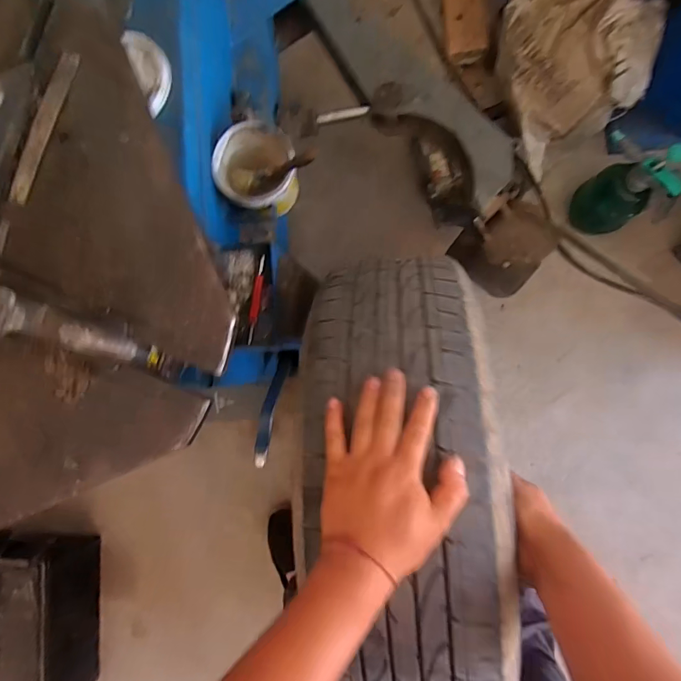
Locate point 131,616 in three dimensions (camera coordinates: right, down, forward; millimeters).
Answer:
(-570, 752, 1184)

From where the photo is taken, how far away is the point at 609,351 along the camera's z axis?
3.223ft

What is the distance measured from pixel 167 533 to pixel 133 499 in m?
0.14

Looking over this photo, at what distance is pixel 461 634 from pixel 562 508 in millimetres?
750

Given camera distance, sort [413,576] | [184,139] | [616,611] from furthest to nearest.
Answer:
1. [184,139]
2. [413,576]
3. [616,611]

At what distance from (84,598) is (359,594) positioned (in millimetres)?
1129

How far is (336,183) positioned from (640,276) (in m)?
0.79

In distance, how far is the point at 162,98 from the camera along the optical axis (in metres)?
0.60

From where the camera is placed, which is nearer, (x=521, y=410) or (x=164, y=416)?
(x=164, y=416)

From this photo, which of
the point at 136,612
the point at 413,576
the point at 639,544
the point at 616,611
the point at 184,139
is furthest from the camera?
the point at 136,612

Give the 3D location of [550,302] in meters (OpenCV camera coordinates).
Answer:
(0.494, -0.089, 1.021)

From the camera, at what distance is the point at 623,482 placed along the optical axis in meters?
0.98

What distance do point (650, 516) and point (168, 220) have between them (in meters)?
1.13

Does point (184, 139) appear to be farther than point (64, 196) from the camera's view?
Yes

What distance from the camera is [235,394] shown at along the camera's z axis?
0.89 m

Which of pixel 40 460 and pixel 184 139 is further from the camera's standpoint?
pixel 184 139

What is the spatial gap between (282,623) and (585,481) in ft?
3.01

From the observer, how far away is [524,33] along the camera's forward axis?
34.43 inches

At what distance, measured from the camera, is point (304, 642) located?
1.005ft

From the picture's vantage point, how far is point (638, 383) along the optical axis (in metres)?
0.97

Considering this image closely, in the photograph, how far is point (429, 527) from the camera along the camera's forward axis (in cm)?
35.6

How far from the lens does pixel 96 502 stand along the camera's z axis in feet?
3.64

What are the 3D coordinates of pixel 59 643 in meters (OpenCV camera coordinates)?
(-0.682, 0.736, 1.055)
